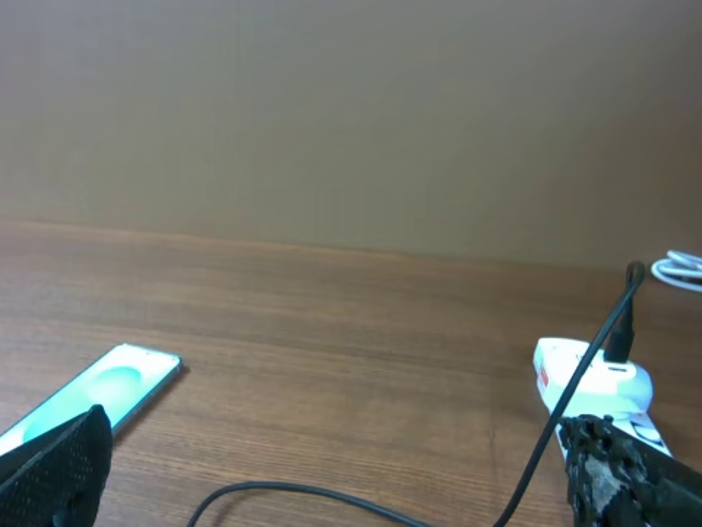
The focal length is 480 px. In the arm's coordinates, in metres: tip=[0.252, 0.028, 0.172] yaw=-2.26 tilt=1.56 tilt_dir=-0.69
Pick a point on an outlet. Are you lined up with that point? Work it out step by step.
Outlet: at (604, 382)
Where the gripper would land if it went straight down: below the image
Gap right in the image ~ 0.183 m
Gap up in the image ~ 0.186 m
Image right, in the arm's axes = (cos(yaw), sin(yaw)) = (cos(-2.26), sin(-2.26)) = (-0.636, -0.772)
Image up, in the arm's axes = (-sin(yaw), cos(yaw)) = (0.772, -0.636)
Move = gap right * image right + gap up * image up = 0.183 * (-0.636, -0.772) + 0.186 * (0.772, -0.636) = (0.027, -0.260) m
Target = tip + move = (0.252, 0.028) + (0.027, -0.260) = (0.279, -0.232) m
Distance to move = sqrt(0.027**2 + (-0.260)**2) = 0.261 m
Lined up (within 0.02 m)? 0.261 >= 0.02, so no
